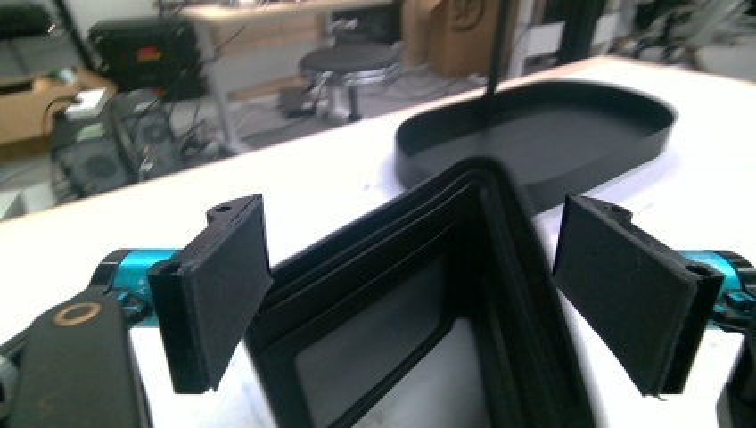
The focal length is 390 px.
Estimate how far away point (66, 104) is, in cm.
131.1
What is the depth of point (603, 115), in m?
0.433
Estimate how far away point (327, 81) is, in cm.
109.0
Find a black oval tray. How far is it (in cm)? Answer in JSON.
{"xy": [571, 132], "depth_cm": 40.7}
